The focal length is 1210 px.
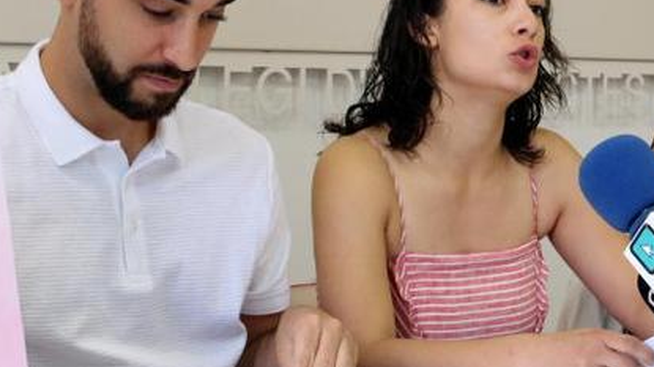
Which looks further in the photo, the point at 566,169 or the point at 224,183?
the point at 566,169

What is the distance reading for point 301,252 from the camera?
271cm

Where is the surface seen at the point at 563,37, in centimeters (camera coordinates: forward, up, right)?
(310, 38, 61)

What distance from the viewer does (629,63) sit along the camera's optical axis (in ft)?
10.5

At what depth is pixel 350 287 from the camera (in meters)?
1.72

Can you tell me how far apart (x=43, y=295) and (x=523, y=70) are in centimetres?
79

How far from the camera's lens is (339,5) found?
2.72 m

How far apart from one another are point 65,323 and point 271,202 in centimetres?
33

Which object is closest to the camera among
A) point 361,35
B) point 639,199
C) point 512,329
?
point 639,199

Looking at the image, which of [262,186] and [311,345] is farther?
[262,186]

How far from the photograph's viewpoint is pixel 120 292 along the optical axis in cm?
153

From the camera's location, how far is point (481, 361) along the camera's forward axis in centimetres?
147

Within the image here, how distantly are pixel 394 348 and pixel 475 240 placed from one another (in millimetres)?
338

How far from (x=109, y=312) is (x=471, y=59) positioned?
69 centimetres

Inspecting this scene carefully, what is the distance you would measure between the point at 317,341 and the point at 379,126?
2.27 ft

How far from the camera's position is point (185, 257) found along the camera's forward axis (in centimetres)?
157

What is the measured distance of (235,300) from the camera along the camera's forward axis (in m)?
1.61

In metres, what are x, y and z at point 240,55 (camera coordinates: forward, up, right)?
(2.59, 0.27, -0.18)

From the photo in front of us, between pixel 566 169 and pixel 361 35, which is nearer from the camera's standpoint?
pixel 566 169

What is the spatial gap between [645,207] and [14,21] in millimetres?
1530

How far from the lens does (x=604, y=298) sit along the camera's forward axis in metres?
1.93

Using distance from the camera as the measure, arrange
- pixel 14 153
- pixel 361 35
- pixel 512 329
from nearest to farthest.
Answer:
pixel 14 153 → pixel 512 329 → pixel 361 35

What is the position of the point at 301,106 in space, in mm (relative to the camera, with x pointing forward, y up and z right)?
(2689, 169, -54)
